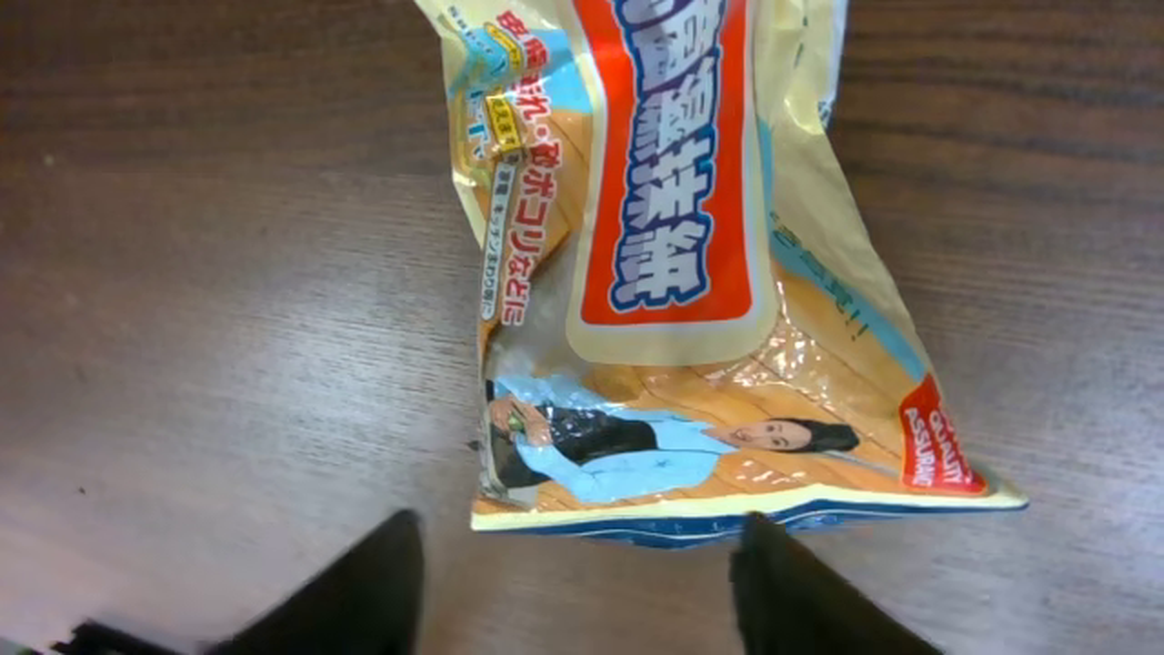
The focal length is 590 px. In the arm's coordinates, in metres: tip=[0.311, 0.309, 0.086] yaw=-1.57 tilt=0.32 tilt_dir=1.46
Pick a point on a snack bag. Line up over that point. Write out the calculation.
Snack bag: at (713, 392)
Going straight down, the gripper lands at: (627, 435)
Offset right in the picture ≈ 0.017 m
Offset up in the picture ≈ 0.015 m
Picture right, in the arm's axes = (cos(yaw), sin(yaw)) = (cos(-1.57), sin(-1.57)) = (0.001, -1.000)
Picture up, in the arm's axes = (-sin(yaw), cos(yaw)) = (1.000, 0.001)
Move = offset right · picture right + offset up · picture up = 0.017 · (0.001, -1.000) + 0.015 · (1.000, 0.001) = (0.015, -0.017) m
Goal = tip + move = (0.311, 0.309) + (0.015, -0.017) = (0.326, 0.292) m
Length of the move = √(0.015² + (-0.017)²) = 0.023 m
Lined up already (within 0.02 m)? 0.023 ≥ 0.02, so no
